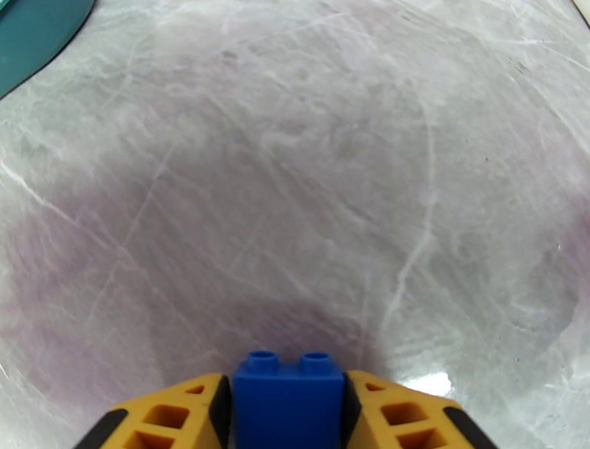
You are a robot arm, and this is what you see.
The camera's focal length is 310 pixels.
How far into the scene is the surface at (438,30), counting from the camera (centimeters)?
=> 10.6 cm
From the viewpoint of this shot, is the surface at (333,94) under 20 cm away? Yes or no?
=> yes
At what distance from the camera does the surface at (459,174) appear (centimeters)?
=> 9.9 cm
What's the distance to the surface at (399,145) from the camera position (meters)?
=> 0.101 m
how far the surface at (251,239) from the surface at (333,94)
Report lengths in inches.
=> 2.3 in
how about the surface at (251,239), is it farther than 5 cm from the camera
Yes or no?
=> yes
